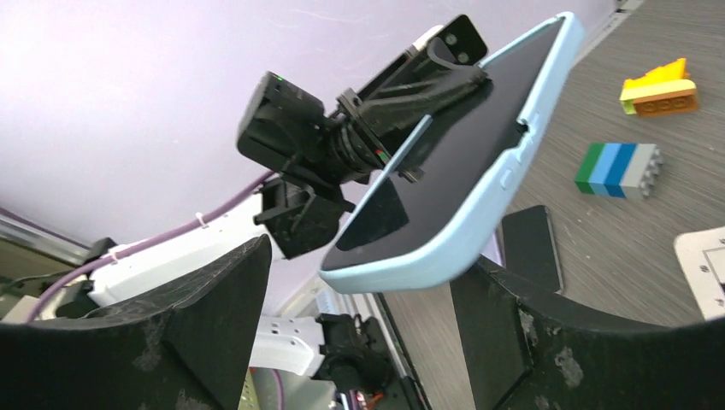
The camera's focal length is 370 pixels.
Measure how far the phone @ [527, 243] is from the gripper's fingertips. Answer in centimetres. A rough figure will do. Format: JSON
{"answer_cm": 44}

